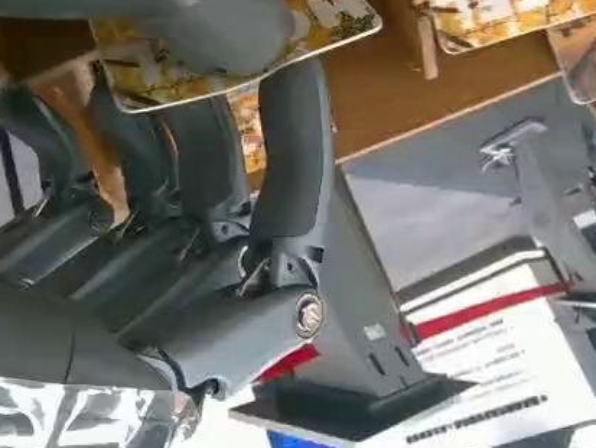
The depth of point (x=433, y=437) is 6.913 m.
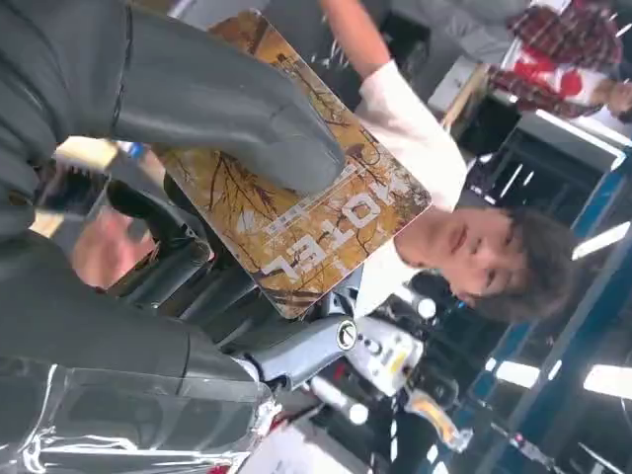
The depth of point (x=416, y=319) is 1.951 m.
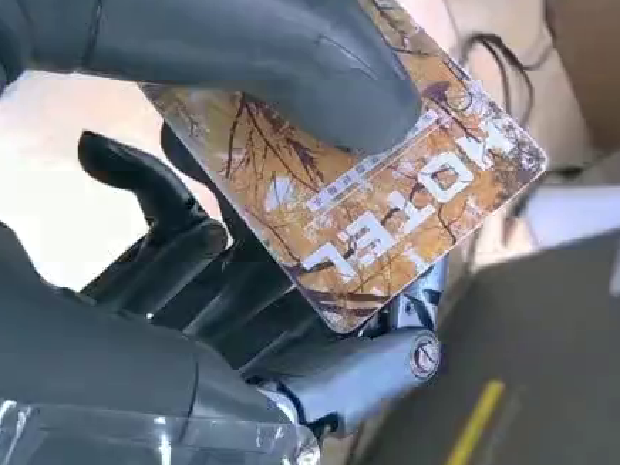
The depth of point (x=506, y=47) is 0.597 m.
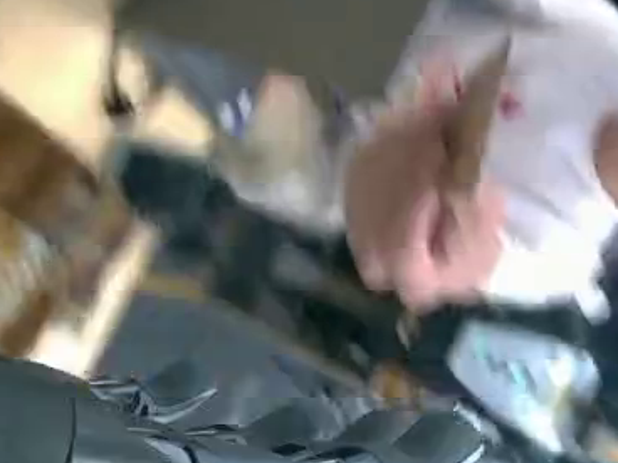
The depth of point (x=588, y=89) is 0.918 m.
